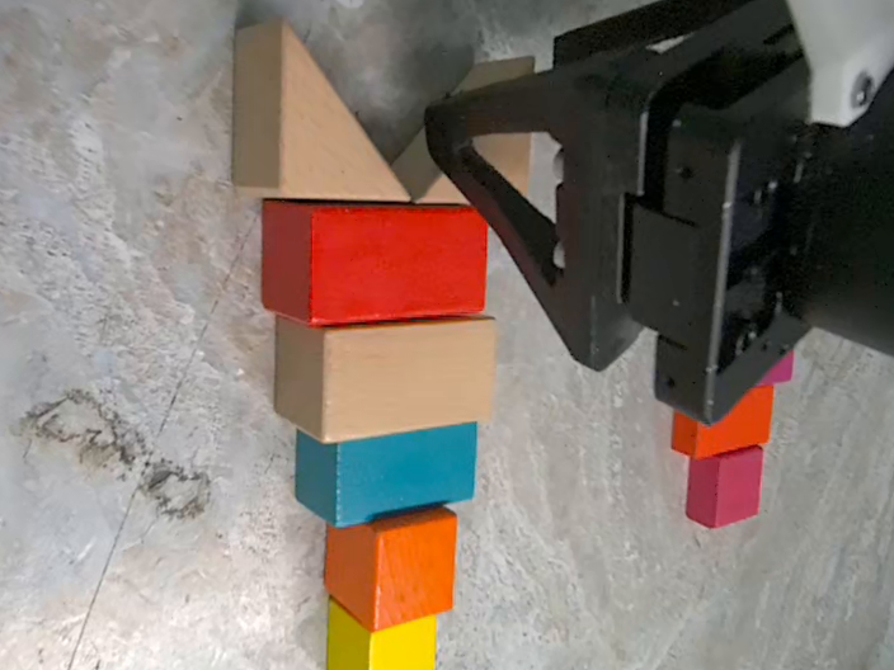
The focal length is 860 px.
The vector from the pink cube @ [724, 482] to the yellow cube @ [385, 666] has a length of 17 cm.
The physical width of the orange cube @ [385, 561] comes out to 4 cm.
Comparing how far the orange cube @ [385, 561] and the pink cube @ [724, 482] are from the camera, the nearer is the orange cube.
